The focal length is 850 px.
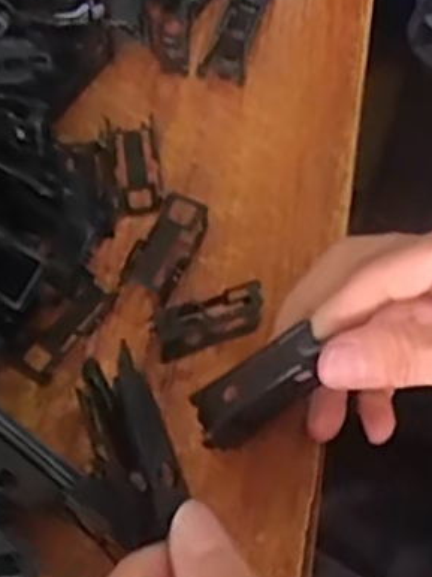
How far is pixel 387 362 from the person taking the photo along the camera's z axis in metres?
0.262

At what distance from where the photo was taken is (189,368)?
30.4 cm

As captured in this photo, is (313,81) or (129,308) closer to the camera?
(129,308)

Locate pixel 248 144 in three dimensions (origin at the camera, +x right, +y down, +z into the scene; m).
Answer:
(0.013, -0.059, 0.340)

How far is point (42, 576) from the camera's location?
0.266 m

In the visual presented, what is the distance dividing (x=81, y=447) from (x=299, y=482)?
7.2 cm

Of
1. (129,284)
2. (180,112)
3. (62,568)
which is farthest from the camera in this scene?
(180,112)

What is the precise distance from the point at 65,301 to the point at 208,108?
10.0 centimetres

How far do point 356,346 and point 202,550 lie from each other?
76 millimetres

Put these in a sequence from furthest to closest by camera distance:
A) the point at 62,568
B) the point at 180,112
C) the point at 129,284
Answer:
the point at 180,112 > the point at 129,284 > the point at 62,568

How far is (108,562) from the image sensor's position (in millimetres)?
274

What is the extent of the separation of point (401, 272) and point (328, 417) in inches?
2.07

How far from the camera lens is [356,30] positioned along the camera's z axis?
359 millimetres

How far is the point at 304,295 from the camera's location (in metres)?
0.290

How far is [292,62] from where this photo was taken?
356 mm

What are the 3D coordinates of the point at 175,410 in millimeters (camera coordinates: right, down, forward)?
(-14, 41, 299)

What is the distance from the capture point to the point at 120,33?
34.9 centimetres

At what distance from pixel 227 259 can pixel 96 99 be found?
92 mm

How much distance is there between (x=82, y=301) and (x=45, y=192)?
4.4 centimetres

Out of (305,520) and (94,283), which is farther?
(94,283)

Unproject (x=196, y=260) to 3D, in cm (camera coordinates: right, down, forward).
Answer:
(-0.7, -1.1, 31.9)

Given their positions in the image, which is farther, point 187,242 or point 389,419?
point 187,242

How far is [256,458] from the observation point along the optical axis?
29.3 cm
